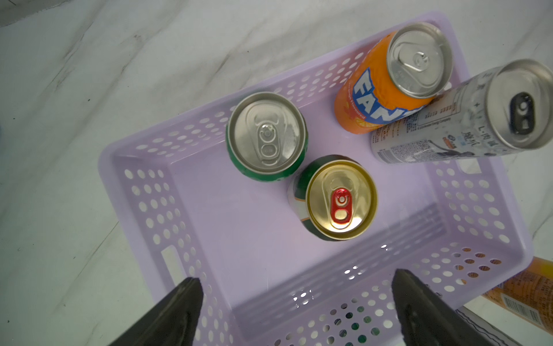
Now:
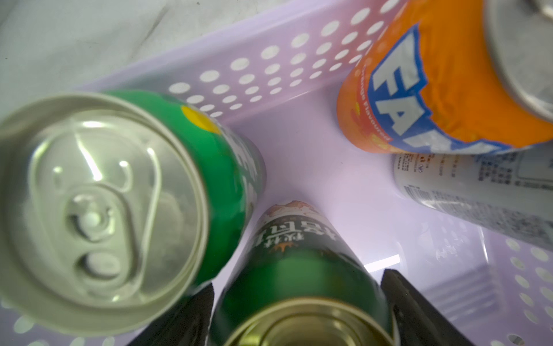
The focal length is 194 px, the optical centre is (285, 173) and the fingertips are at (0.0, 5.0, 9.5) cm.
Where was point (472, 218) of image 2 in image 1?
[409, 155]
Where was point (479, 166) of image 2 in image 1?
[406, 126]
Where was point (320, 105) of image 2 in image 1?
[324, 108]
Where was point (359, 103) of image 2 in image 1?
[348, 101]
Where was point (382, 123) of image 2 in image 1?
[360, 108]
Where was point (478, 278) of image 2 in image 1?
[430, 212]
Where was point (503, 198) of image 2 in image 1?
[415, 137]
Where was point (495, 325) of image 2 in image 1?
[443, 241]
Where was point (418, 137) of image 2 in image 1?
[376, 112]
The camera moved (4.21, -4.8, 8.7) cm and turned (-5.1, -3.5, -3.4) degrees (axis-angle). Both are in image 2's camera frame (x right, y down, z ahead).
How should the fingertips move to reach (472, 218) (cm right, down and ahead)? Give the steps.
Match in image 1: (409, 155)
Lens distortion: small
With the camera's turn undone = (409, 155) rotated by (5.1, 3.5, 3.4) degrees = (429, 144)
Parallax in y = 144 - 218 = -74 px
Pixels from centre = 144 - 173 = -29 px
Depth = (focal length * move down - pixels from centre * move ahead) / parallax = (194 * (-4.8) - (-29) * 8.7) / (-74) = (-931.2 - (-252.3)) / (-74) = -678.9 / (-74) = 9.2 cm
Right of the camera = (x - centre x) * depth / focal length = (472 - 285) * 9.2 / 194 = 8.9 cm
Down from the camera = (y - centre y) * depth / focal length = (218 - 173) * 9.2 / 194 = 2.1 cm
From the fingertips = (right, down, depth) - fingertips = (8.9, 2.1, 9.2) - (0.0, 5.0, 9.5) = (8.9, -2.9, -0.3) cm
If I closed now, would that point be between the fingertips? no
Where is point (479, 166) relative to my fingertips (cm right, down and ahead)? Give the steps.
Match in image 1: (406, 126)
Lens distortion: small, but non-square pixels can throw off triangulation
Estimated depth ≈ 8.8 cm
Right of the camera = (x - centre x) * depth / focal length = (479 - 285) * 8.8 / 194 = 8.8 cm
Down from the camera = (y - centre y) * depth / focal length = (166 - 173) * 8.8 / 194 = -0.3 cm
From the fingertips = (right, down, depth) - fingertips = (8.8, -0.3, 8.8) - (0.0, 5.0, 9.5) = (8.8, -5.3, -0.7) cm
If I closed now, would that point be between the fingertips? no
